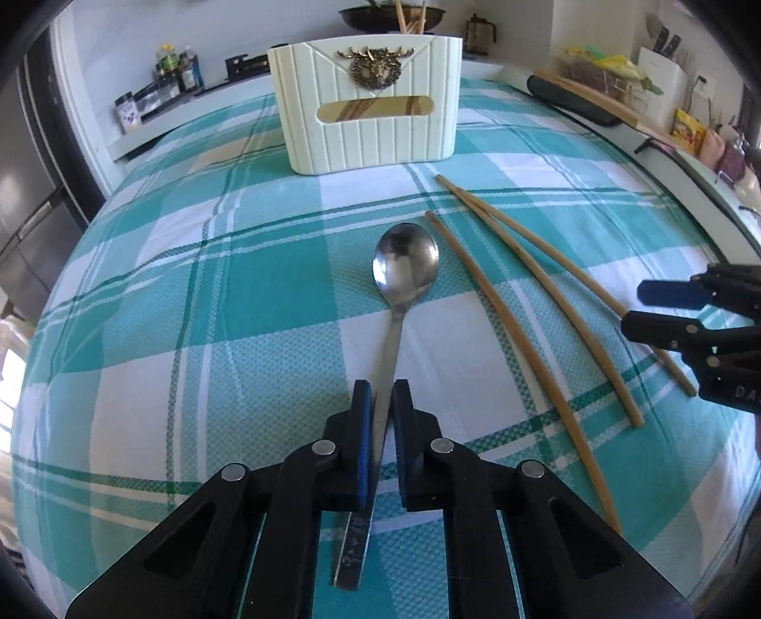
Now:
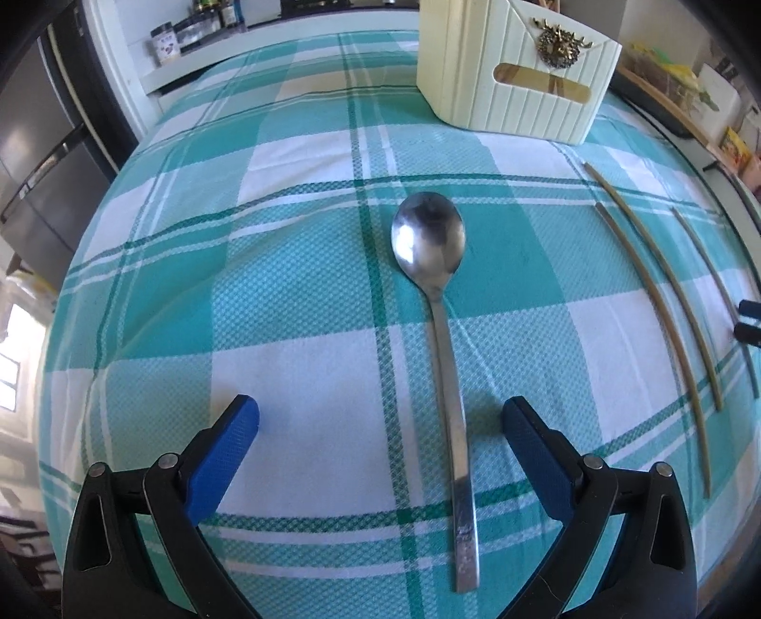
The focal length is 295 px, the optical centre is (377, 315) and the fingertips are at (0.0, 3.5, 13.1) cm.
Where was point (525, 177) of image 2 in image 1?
[347, 207]
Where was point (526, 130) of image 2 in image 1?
[372, 160]
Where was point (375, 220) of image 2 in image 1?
[199, 272]
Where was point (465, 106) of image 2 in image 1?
[304, 154]
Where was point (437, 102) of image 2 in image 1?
[289, 156]
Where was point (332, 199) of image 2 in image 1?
[183, 259]
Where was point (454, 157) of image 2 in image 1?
[282, 205]
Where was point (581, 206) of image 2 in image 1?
[406, 220]
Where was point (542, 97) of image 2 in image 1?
[377, 123]
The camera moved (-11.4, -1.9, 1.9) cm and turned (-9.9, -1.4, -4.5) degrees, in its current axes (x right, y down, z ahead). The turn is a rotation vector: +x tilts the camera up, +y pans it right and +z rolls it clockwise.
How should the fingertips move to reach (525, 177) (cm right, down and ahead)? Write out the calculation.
Same point in image 1: (347, 207)
Lens distortion: too large to triangulate
Depth ≈ 17.2 cm
Right of the camera ≈ 10.4 cm
Down from the camera ≈ -9.7 cm
From the fingertips = (right, down, depth) - fingertips = (10.4, -9.7, 17.2) - (0.0, 3.5, 13.1) = (10.4, -13.2, 4.1) cm
Would closing now pinch that exact spot? no
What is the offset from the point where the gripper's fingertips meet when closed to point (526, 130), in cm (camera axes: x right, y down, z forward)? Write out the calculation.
Same point in image 1: (372, 160)
Lens distortion: too large to triangulate
Depth ≈ 19.2 cm
Right of the camera ≈ 12.7 cm
Down from the camera ≈ -15.9 cm
From the fingertips = (right, down, depth) - fingertips = (12.7, -15.9, 19.2) - (0.0, 3.5, 13.1) = (12.7, -19.4, 6.1) cm
Would closing now pinch that exact spot? no
